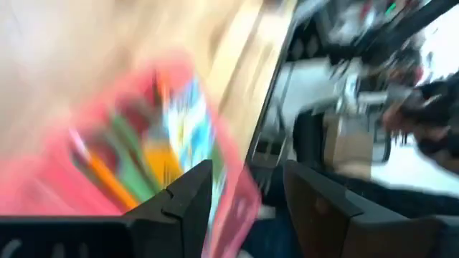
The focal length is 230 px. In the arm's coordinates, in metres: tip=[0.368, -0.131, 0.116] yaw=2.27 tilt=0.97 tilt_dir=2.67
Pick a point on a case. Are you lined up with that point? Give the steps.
Case: pixel (85, 178)
Going straight down, the gripper lands at: (112, 153)
Error right in the picture ≈ -0.020 m
Error up in the picture ≈ -0.019 m
Picture right, in the arm's axes = (cos(yaw), sin(yaw)) = (cos(2.27), sin(2.27)) = (-0.644, 0.765)
Picture up, in the arm's axes = (-sin(yaw), cos(yaw)) = (-0.765, -0.644)
Move = error right × picture right + error up × picture up = -0.020 × (-0.644, 0.765) + (-0.019) × (-0.765, -0.644) = (0.027, -0.003) m
Target = tip + move = (0.368, -0.131) + (0.027, -0.003) = (0.395, -0.134) m
Distance to move = √(0.027² + (-0.003)²) = 0.027 m
Lined up (within 0.02 m)? 0.027 ≥ 0.02, so no
